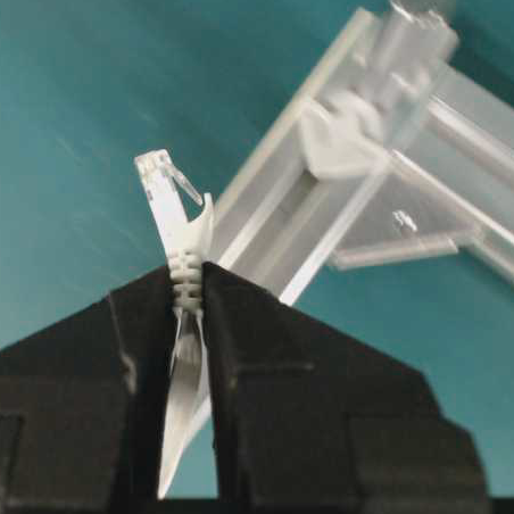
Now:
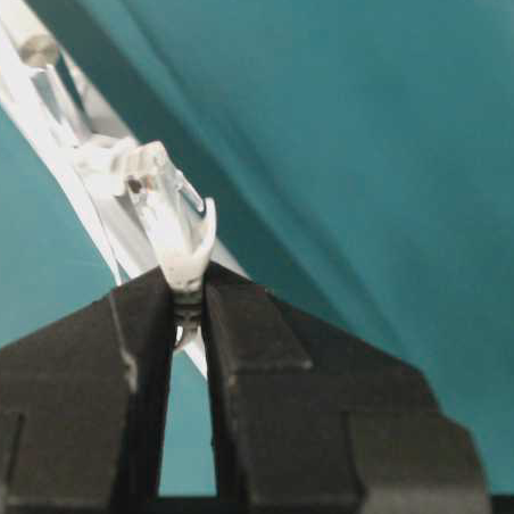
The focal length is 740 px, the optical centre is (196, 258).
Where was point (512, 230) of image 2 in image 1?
out of view
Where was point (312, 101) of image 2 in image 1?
out of view
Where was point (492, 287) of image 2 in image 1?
out of view
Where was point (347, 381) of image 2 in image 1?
on the gripper
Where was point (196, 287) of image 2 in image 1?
moved
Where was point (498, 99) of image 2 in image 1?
out of view
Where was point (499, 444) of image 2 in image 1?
out of view
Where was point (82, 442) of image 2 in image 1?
on the gripper
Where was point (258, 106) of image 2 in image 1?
out of view
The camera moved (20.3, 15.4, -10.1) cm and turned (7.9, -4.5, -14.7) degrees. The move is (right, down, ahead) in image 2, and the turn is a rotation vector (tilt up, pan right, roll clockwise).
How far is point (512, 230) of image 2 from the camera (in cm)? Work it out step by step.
In image 1: out of view, so can't triangulate
Estimated depth ≈ 26.7 cm
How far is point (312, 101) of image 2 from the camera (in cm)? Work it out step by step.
In image 1: out of view, so can't triangulate
Estimated depth ≈ 28.9 cm
